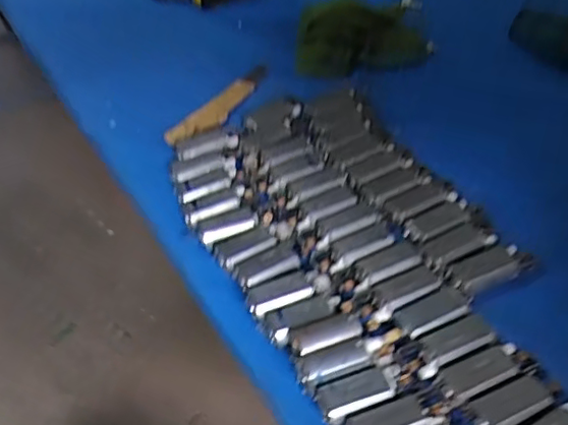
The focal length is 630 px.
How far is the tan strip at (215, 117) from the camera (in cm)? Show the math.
Edge pixels: (169, 145), (254, 84)
Actual span ≈ 7.9 cm
Span in pixels = √((254 - 169)² + (145 - 84)²) = 105 px
Depth = focal length · actual span / span in pixels = 630 · 7.9 / 105 = 47.4 cm
